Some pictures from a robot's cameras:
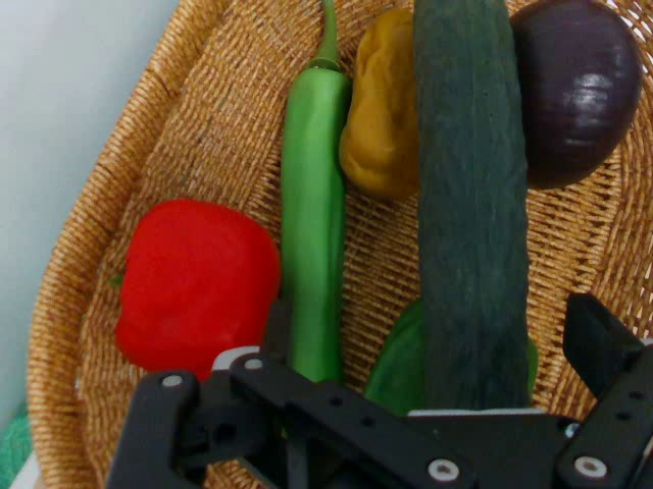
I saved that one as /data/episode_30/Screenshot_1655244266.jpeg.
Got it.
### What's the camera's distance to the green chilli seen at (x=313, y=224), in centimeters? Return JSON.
{"value_cm": 28.1}

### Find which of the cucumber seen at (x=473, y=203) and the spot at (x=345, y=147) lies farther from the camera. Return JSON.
{"value": "spot at (x=345, y=147)"}

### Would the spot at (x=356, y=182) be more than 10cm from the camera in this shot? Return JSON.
{"value": true}

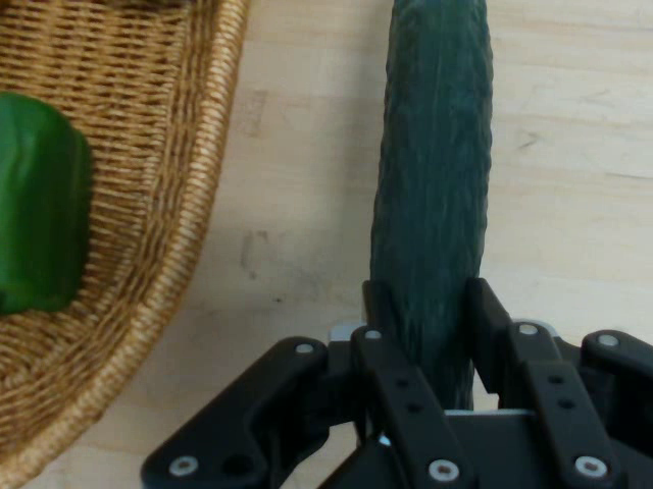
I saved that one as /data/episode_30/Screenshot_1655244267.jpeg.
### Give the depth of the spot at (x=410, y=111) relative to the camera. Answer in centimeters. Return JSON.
{"value_cm": 20.4}

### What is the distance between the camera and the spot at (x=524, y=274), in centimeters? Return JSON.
{"value_cm": 26.8}

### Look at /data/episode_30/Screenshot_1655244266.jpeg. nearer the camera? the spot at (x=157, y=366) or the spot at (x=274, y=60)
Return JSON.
{"value": "spot at (x=157, y=366)"}

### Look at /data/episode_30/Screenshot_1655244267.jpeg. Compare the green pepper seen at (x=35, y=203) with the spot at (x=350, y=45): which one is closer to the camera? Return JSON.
{"value": "green pepper seen at (x=35, y=203)"}

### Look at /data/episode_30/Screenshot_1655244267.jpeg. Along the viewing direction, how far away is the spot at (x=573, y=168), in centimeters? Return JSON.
{"value_cm": 27.7}

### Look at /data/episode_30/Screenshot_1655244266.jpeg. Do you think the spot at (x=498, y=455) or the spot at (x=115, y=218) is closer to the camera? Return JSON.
{"value": "spot at (x=498, y=455)"}

